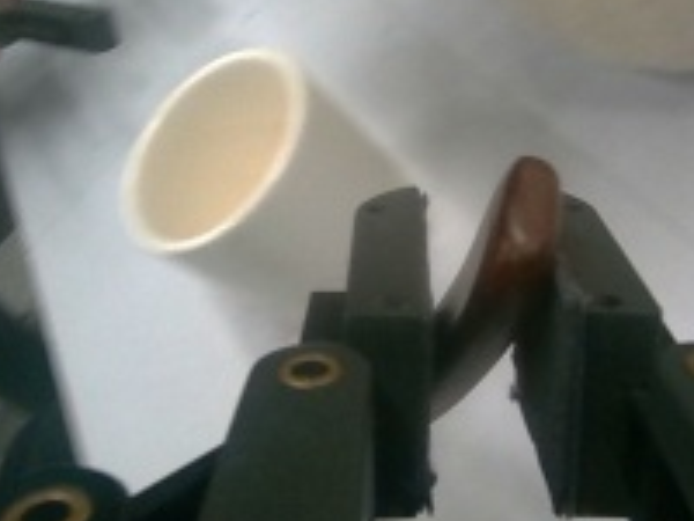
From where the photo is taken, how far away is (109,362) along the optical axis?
30.4cm

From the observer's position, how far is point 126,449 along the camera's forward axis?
10.98 inches

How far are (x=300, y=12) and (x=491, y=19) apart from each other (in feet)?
0.34

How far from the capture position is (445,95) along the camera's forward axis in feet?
0.85

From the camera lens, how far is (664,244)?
19.1 cm

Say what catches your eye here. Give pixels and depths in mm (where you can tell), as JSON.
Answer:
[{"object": "spoon handle", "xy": [504, 265]}, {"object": "cup", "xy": [213, 147], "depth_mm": 231}]

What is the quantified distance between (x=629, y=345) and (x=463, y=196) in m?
0.16

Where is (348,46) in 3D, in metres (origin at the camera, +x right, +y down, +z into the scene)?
(0.001, -0.087, 0.301)

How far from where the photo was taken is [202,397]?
267 mm

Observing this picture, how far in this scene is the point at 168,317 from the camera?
295 mm

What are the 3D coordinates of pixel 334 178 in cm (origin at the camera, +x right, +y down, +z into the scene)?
(-0.3, -2.2, 19.7)

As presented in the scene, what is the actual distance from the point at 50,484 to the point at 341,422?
0.02m

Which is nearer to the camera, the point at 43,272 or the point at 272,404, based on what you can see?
the point at 272,404

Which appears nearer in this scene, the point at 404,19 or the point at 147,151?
the point at 147,151

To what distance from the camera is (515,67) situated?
244 mm

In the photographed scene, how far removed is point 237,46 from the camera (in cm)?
34.7

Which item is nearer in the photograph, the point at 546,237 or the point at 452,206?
the point at 546,237

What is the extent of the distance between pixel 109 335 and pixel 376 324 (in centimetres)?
25.3
